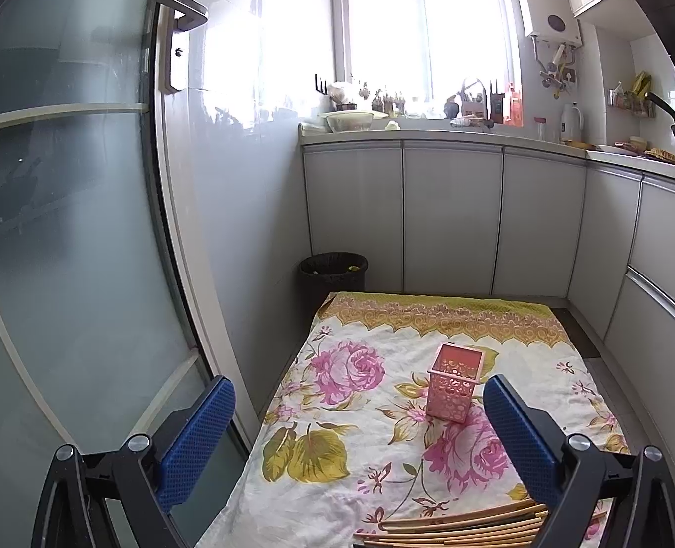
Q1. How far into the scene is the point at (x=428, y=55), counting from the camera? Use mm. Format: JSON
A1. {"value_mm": 1439}

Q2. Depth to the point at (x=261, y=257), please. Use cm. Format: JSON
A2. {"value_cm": 90.4}

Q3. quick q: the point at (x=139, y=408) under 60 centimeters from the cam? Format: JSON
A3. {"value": true}

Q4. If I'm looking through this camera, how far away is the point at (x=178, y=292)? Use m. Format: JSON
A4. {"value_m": 0.398}

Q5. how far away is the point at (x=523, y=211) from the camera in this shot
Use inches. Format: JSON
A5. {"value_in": 42.1}

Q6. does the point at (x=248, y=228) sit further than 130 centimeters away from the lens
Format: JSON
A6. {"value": false}

